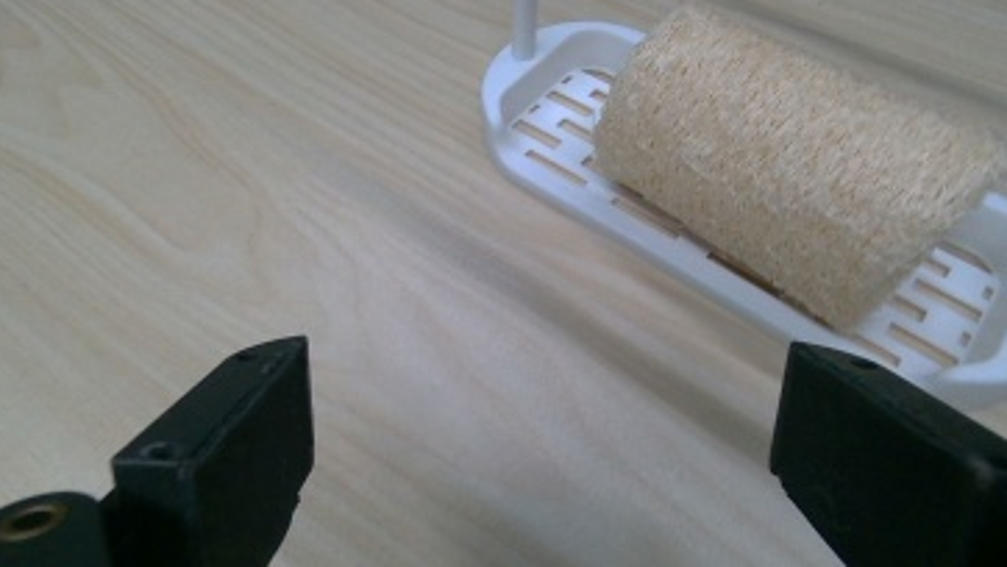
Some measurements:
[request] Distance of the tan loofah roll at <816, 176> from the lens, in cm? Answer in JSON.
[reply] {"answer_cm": 12.9}
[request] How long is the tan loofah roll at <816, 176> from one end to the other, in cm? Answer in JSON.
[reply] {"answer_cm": 7.7}
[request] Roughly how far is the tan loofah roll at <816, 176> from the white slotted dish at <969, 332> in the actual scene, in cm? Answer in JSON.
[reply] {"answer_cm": 7.0}
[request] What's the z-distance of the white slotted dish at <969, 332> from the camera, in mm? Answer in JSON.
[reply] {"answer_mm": 156}
